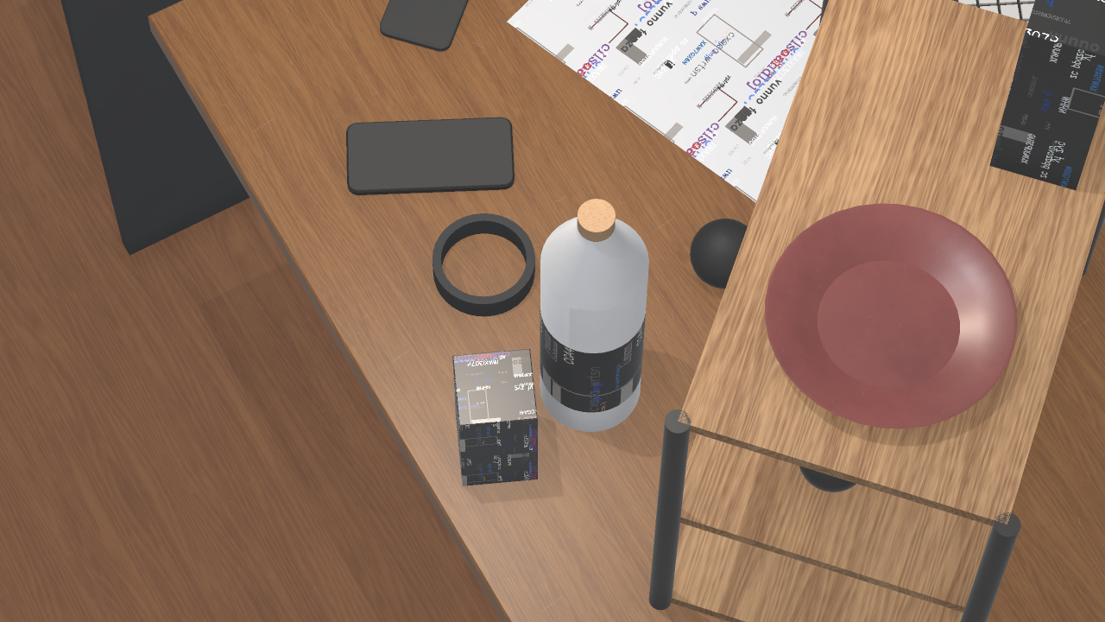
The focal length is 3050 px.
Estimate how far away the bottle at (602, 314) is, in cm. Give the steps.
Actual size ≈ 8.6 cm
Endpoints: (541, 314), (645, 315)
Size in pixels = √((645 - 541)² + (315 - 314)²) = 104 px
Depth = focal length · actual size / size in pixels = 3050 · 8.6 / 104 = 252.2 cm
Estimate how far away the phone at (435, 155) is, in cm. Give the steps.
Actual size ≈ 15.0 cm
Endpoints: (347, 159), (512, 153)
Size in pixels = √((512 - 347)² + (159 - 153)²) = 165 px
Depth = focal length · actual size / size in pixels = 3050 · 15.0 / 165 = 277.3 cm
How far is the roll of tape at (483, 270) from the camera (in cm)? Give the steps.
Actual size ≈ 9.6 cm
Endpoints: (483, 213), (483, 315)
Size in pixels = 315 - 213 = 102 px
Depth = focal length · actual size / size in pixels = 3050 · 9.6 / 102 = 287.1 cm
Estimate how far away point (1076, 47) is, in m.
2.19
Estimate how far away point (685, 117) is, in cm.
280.1
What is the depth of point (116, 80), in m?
3.41
